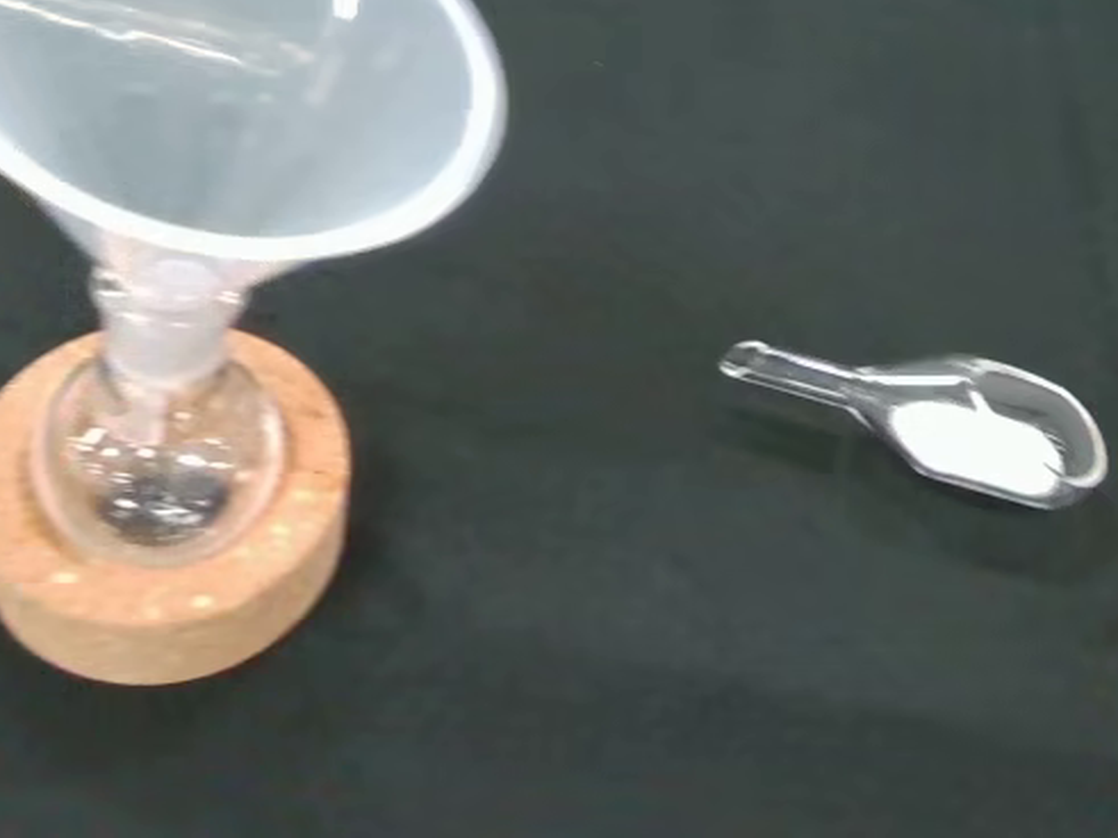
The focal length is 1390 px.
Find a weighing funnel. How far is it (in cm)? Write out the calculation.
Location: (952, 426)
Endpoints: (733, 351), (1108, 463)
Size in pixels = √((1108 − 733)² + (463 − 351)²) = 391 px
Actual size ≈ 10.6 cm
Distance from the camera = focal length × actual size ÷ size in pixels = 1390 × 10.6 ÷ 391 = 37.7 cm
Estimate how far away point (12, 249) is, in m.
0.364
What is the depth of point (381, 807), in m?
0.295
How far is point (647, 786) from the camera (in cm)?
31.0
